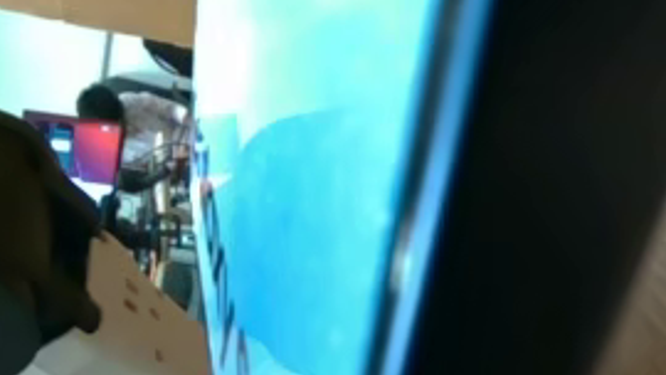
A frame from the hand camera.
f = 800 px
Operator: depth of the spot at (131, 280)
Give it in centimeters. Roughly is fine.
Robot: 31
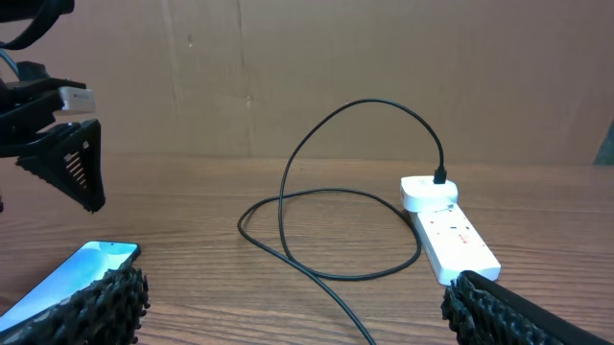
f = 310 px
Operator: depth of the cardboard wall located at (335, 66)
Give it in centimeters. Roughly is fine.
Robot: 56
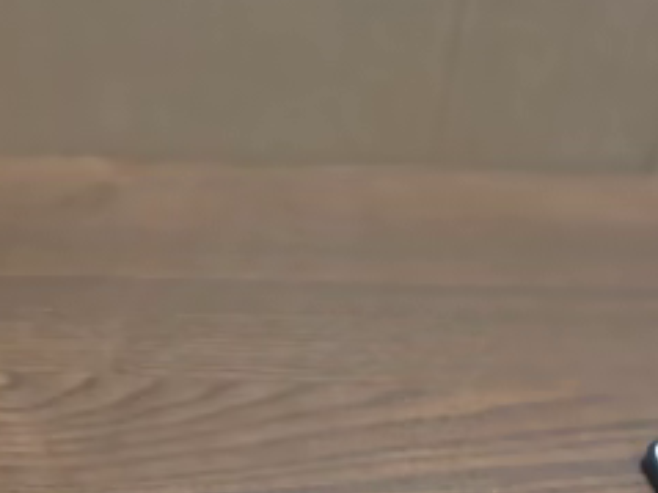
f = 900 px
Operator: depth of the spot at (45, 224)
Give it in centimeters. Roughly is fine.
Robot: 50
